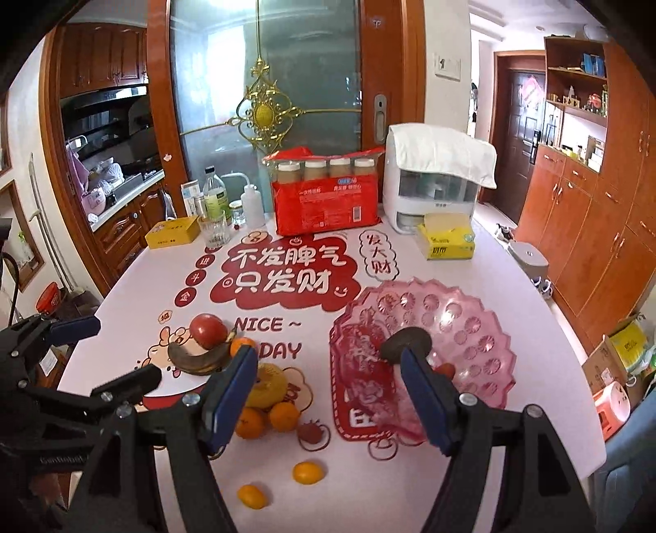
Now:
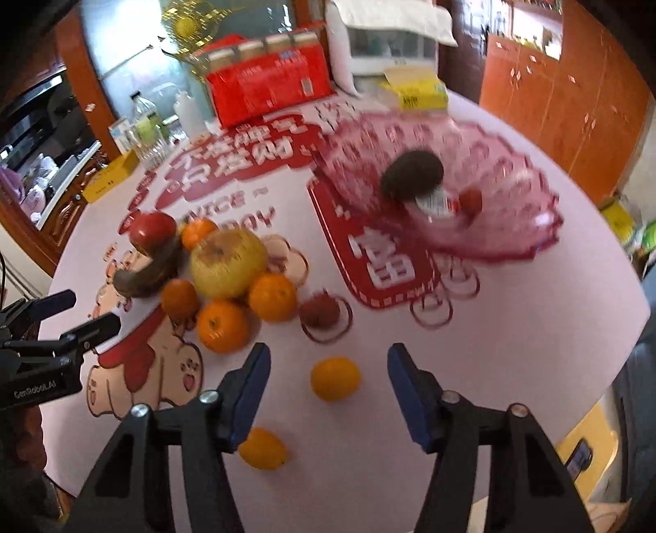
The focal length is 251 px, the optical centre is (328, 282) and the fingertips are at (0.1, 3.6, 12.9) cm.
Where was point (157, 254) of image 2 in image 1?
[210, 352]
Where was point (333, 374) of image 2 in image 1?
[307, 468]
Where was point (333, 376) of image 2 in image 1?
[306, 470]
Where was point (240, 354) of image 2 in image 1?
[254, 441]
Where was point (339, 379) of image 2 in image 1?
[310, 472]
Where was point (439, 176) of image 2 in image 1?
[427, 351]
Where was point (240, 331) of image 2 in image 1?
[258, 430]
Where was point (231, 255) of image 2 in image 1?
[264, 386]
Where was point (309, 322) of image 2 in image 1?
[302, 436]
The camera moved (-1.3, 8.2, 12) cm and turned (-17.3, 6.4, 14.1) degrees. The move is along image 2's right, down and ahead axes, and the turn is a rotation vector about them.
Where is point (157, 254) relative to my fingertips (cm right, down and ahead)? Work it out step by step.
Match in image 1: (210, 352)
Lens distortion: too large to triangulate
Depth by eye ≈ 23.9 cm
Right of the camera ≈ -19.7 cm
Down from the camera ≈ -3.2 cm
Offset = (right, down, depth) − fingertips = (-19.7, -3.2, 23.9) − (0.1, 3.6, 12.9) = (-19.8, -6.8, 11.0) cm
If I closed now, would that point be between the fingertips? no
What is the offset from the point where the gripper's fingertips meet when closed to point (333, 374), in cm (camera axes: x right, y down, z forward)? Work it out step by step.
Match in image 1: (307, 468)
Lens distortion: too large to triangulate
Depth by eye ≈ 16.1 cm
Right of the camera ≈ 0.3 cm
Down from the camera ≈ 6.2 cm
Offset = (right, down, depth) − fingertips = (0.3, 6.2, 16.1) − (0.1, 3.6, 12.9) = (0.2, 2.6, 3.2) cm
If I closed now, would that point be between the fingertips? no
